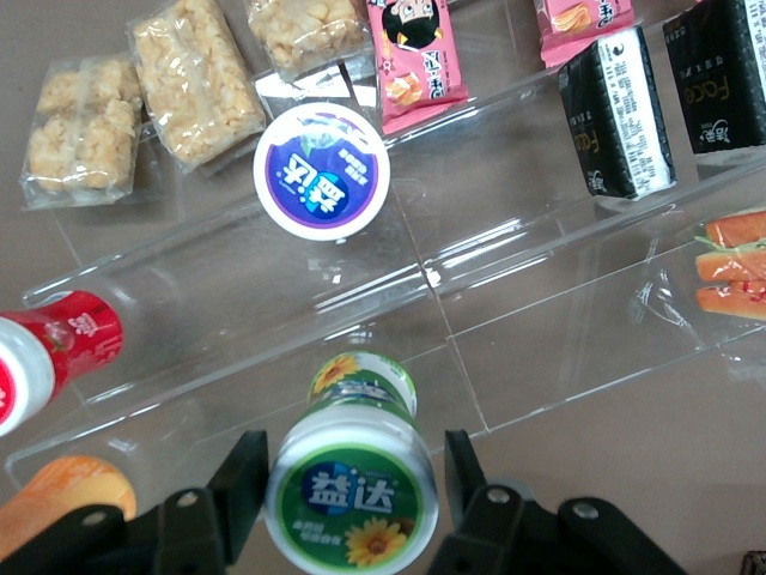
check: width of the black packet near (607,89) < 0.07 m?
yes
Distance of the black packet near (607,89) from the lens in meters? Answer in a sentence.
The camera depth at the black packet near (607,89) is 0.207 m.
What is the length of the black packet near (607,89) at its widest or tallest, whichever is longer in meters? Answer in a sentence.
The overall length of the black packet near (607,89) works out to 0.073 m.
